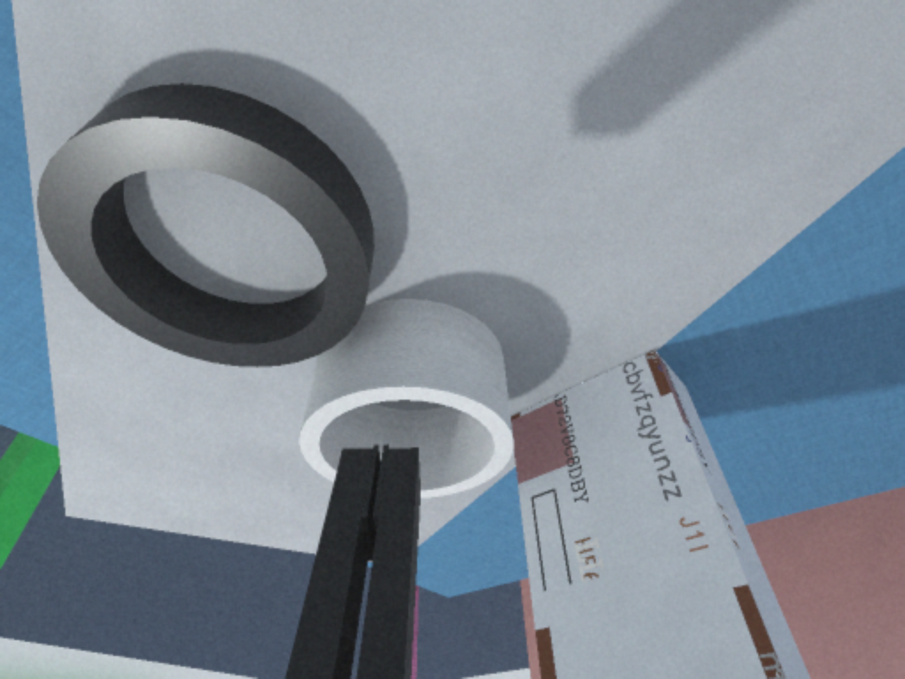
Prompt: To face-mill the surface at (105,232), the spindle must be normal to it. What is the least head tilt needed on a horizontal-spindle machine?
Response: 0 deg

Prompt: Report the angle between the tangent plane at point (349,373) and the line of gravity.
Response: 0 deg

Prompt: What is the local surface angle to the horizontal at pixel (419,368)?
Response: 90 deg

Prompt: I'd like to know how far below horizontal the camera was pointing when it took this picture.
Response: 43 deg

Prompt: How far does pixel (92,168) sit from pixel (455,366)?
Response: 13cm

